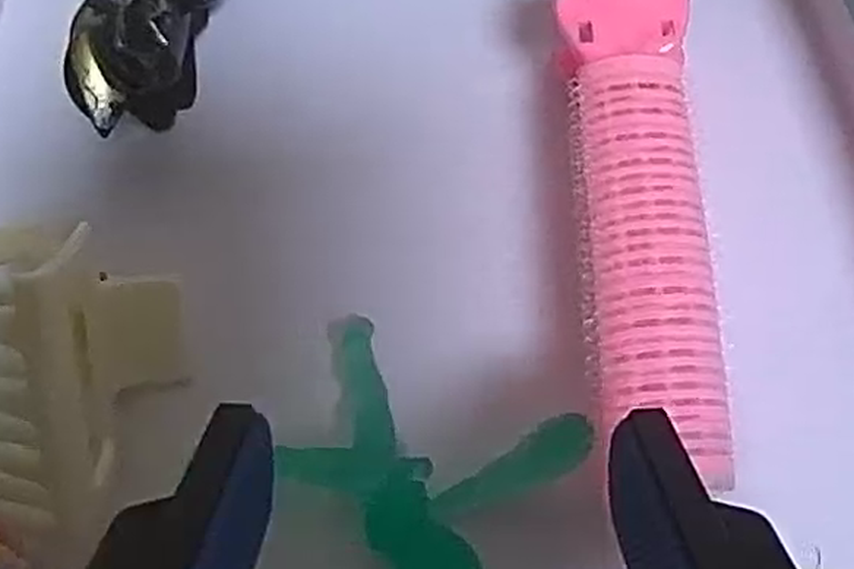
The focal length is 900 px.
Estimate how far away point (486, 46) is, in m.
0.208
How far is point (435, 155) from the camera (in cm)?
19.4
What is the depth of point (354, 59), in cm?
21.1
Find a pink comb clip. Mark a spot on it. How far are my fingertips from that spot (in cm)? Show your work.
Where the fingertips would meet: pixel (440, 440), depth ≈ 12.9 cm
Pink comb clip: pixel (622, 15), depth ≈ 17.1 cm
Ahead = object depth - fingertip depth = 17.1 - 12.9 = 4.2 cm
Right of the fingertips ≈ 3.6 cm
Down from the fingertips ≈ -7.1 cm
Distance = √(ahead² + right² + down²) = √(4.2² + 3.6² + (-7.1)²) = 9.0 cm
